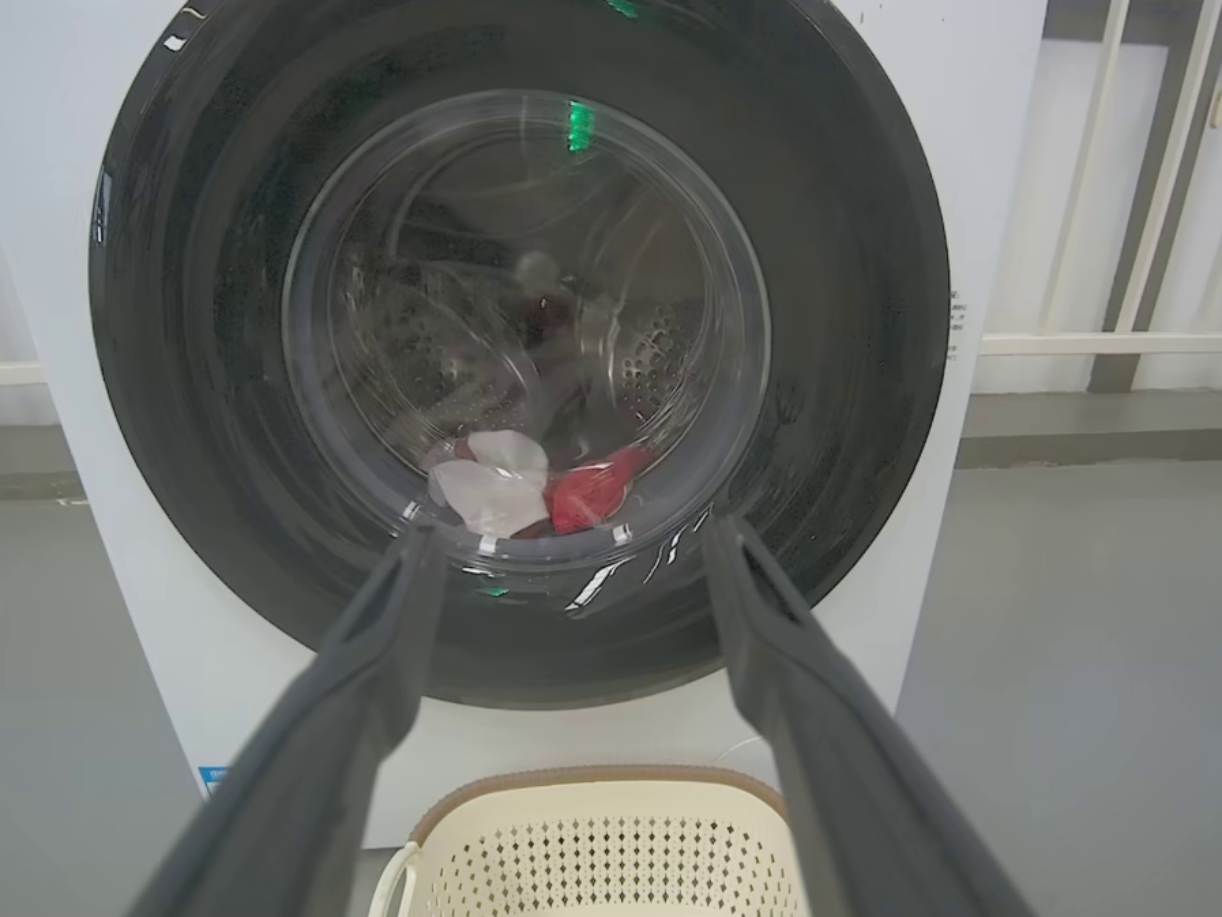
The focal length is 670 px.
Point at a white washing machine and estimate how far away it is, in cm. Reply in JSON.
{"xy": [435, 195], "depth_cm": 38.8}
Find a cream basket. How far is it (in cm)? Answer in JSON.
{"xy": [579, 846], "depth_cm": 50.2}
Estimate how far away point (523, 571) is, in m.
0.46
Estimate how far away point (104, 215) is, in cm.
31.3
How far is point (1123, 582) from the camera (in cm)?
91.1
